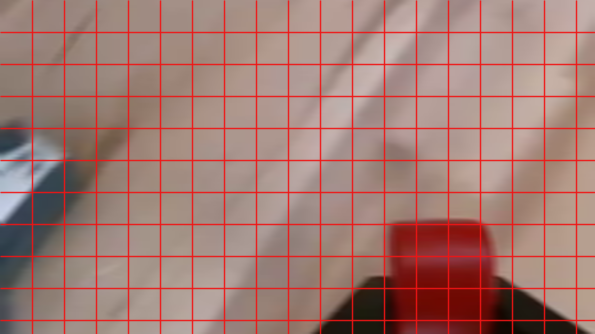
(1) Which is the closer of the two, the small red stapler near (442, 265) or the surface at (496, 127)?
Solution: The small red stapler near (442, 265).
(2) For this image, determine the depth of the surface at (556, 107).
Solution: 16 centimeters.
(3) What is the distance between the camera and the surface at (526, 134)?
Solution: 16 centimeters.
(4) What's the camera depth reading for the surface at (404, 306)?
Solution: 9 centimeters.
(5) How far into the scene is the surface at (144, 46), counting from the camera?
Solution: 16 centimeters.
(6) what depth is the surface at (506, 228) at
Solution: 15 centimeters.
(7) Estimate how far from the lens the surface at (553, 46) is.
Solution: 16 centimeters.
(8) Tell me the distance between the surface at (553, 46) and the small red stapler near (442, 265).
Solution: 11 centimeters.
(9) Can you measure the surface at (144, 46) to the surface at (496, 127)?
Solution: 10 centimeters.
